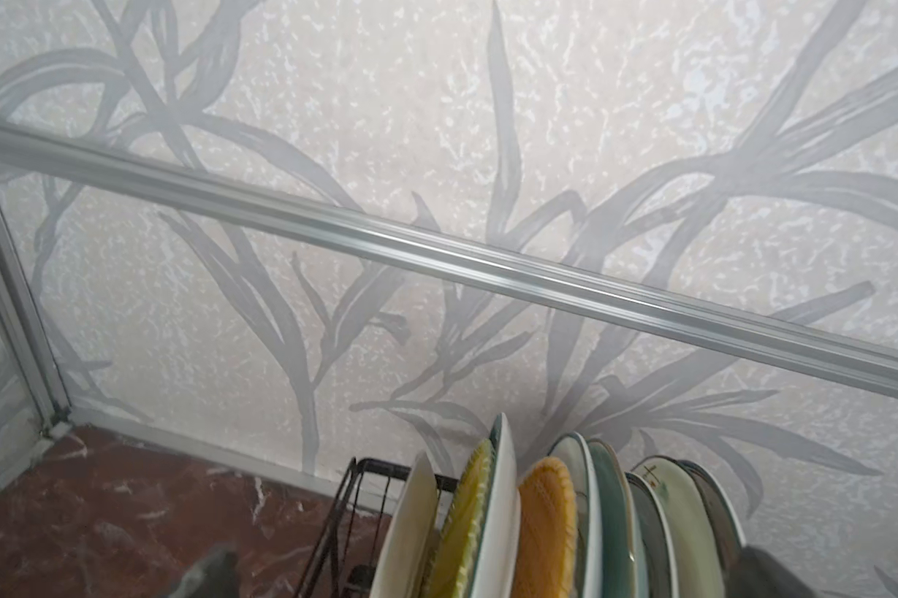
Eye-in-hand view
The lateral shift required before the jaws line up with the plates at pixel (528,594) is 1.1 inches right.
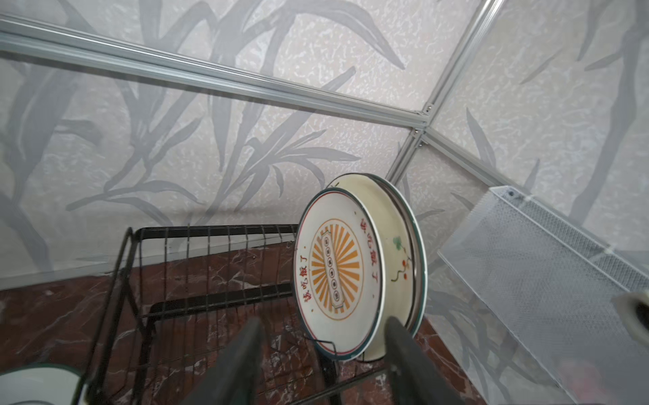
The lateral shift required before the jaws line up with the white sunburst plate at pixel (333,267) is 0.5 inches right.
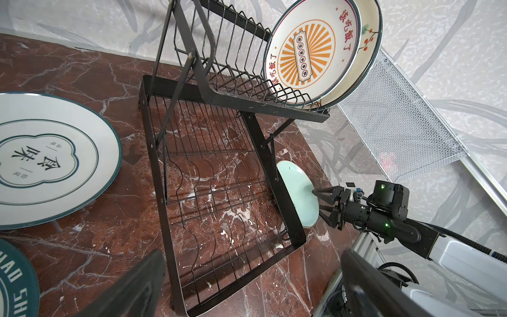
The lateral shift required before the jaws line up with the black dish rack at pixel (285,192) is 3.3 inches right.
